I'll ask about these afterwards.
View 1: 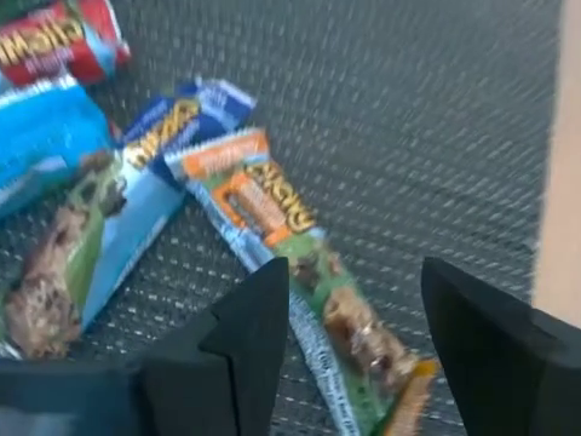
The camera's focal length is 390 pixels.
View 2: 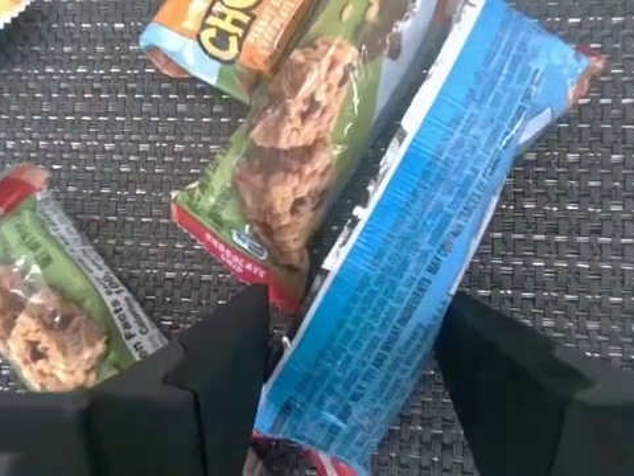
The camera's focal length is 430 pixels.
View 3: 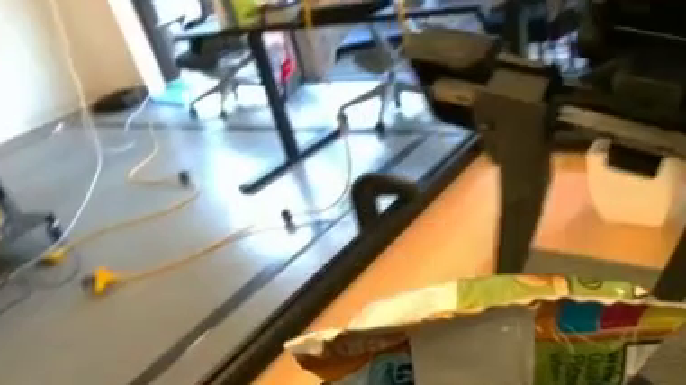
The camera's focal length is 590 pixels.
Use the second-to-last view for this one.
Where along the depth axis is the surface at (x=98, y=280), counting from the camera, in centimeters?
I'd say 10.3 centimetres.
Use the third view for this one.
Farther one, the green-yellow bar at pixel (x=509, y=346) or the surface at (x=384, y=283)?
It's the surface at (x=384, y=283).
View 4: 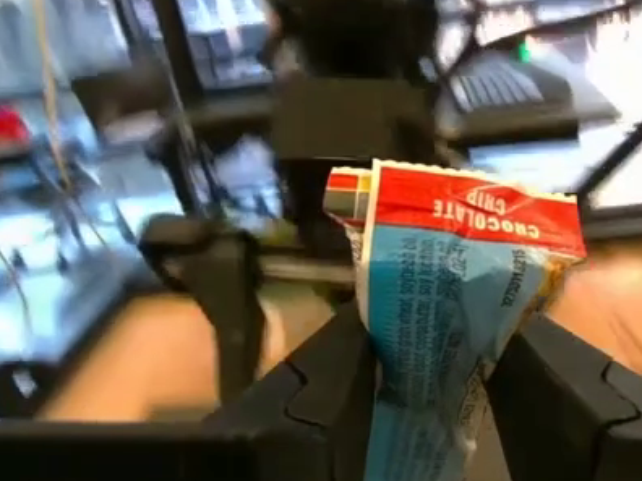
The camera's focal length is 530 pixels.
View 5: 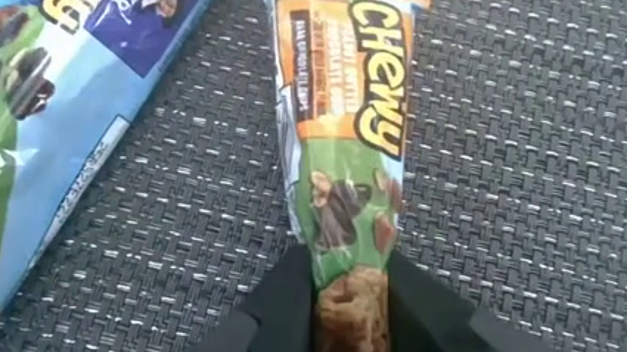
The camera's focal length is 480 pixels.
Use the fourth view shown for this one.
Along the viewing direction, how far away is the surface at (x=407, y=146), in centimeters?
18.6 centimetres.
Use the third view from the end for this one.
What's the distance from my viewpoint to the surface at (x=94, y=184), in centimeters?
355.8 centimetres, roughly.
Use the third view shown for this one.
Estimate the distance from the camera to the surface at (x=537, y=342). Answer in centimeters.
Its depth is about 6.9 centimetres.
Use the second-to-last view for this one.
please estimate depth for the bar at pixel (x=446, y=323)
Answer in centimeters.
I'd say 8.2 centimetres.
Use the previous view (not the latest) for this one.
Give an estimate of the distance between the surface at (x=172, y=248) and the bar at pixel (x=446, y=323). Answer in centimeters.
18.2 centimetres or so.
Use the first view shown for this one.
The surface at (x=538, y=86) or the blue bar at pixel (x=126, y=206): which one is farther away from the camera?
The surface at (x=538, y=86) is more distant.
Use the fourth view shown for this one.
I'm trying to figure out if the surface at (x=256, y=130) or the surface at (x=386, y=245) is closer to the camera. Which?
The closer one is the surface at (x=386, y=245).
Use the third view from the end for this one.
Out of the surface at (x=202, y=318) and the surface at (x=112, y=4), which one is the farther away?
The surface at (x=112, y=4) is further away.
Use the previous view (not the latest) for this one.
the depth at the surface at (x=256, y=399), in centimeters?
Roughly 6.6 centimetres from the viewpoint.
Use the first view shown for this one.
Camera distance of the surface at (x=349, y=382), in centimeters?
About 13.3 centimetres.
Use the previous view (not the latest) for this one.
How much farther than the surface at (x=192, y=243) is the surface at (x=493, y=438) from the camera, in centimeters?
The surface at (x=493, y=438) is 13.9 centimetres farther back.
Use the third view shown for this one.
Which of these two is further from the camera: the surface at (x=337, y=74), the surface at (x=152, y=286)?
The surface at (x=337, y=74) is the farther one.
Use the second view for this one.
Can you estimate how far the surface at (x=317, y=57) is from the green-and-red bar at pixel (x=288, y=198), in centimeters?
Around 3.1 centimetres, point to point.
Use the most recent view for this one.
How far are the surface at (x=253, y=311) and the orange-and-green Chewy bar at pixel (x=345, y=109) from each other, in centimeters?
Straight line: 4.5 centimetres.
